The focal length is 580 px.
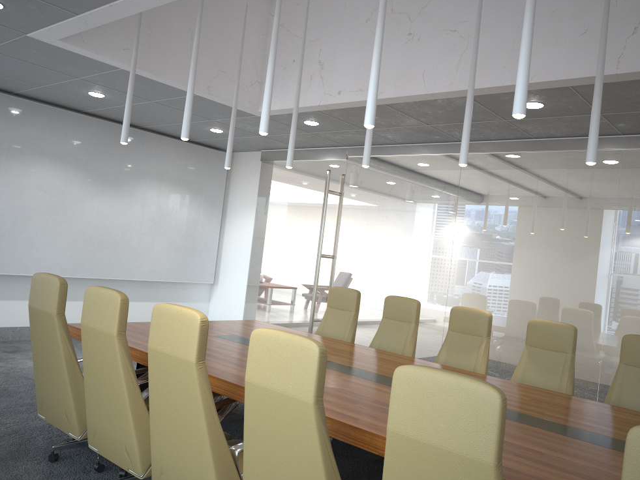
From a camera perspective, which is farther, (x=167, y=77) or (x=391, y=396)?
(x=167, y=77)

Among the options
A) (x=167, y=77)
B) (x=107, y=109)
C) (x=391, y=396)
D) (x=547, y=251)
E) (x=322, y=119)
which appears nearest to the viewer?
(x=391, y=396)

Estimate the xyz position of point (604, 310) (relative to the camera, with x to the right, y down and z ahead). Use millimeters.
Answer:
(3229, 803, 6556)

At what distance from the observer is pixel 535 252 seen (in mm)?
7124

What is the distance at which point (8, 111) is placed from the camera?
7979 mm

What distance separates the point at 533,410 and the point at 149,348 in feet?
8.26

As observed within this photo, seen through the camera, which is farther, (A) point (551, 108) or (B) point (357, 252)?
(B) point (357, 252)

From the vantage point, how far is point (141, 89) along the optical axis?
7.04m

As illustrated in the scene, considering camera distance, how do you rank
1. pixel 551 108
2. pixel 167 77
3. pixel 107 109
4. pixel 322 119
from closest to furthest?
1. pixel 551 108
2. pixel 167 77
3. pixel 322 119
4. pixel 107 109

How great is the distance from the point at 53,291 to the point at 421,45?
4.17 metres

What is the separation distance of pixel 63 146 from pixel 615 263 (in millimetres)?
7610

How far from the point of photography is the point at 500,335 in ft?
24.0

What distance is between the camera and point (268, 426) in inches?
104

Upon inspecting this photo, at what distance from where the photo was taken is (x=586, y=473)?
2.70 m

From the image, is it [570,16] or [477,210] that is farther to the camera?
[477,210]

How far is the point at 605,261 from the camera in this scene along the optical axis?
21.6 ft

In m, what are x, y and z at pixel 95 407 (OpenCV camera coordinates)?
(-1.47, 1.10, 3.80)

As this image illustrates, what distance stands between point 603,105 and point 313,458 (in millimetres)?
4713

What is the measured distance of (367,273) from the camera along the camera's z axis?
8.74m

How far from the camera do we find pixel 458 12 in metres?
5.66

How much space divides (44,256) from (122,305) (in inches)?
226

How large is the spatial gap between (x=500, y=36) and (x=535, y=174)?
2379 millimetres

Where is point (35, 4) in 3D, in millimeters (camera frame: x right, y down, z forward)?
(-2288, -1897, 4655)
